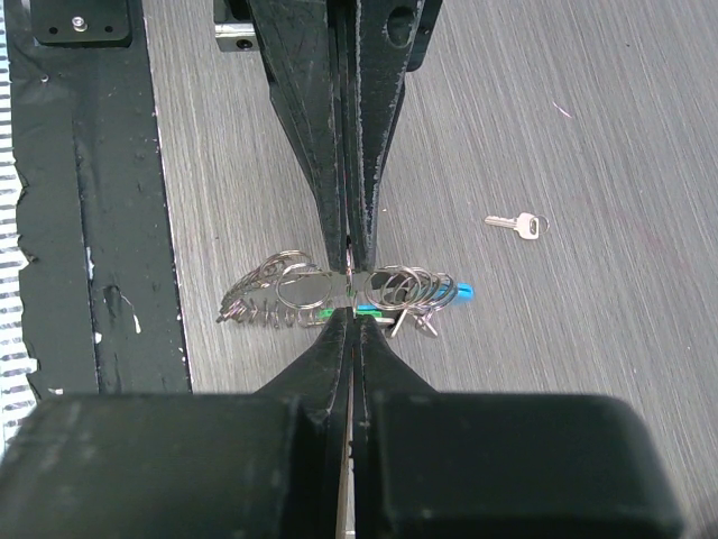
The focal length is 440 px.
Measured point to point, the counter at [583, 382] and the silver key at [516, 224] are 149 mm apart.
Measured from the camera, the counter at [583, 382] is 376 mm away.
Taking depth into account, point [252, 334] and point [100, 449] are 310 mm apart.
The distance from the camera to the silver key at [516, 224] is 393 mm.
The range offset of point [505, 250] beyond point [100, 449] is 355 mm.
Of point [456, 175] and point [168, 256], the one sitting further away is point [456, 175].
